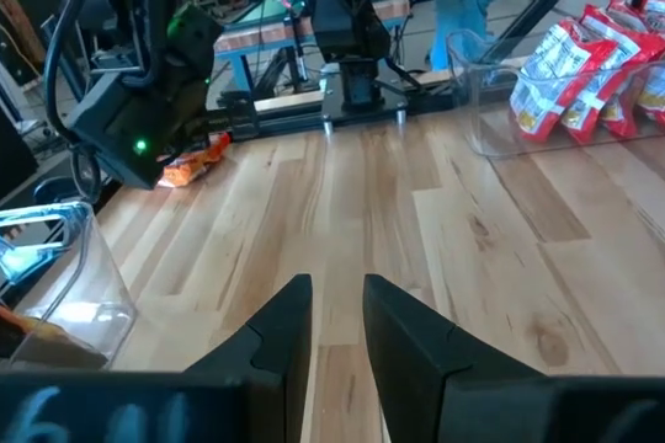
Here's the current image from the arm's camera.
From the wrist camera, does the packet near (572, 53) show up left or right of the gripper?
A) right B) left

A) right

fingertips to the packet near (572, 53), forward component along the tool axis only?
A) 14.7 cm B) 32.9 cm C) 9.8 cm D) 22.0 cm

B) 32.9 cm

